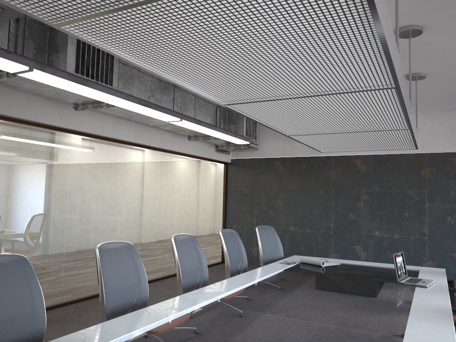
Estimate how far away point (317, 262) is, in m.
4.94
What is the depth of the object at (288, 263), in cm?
488.7
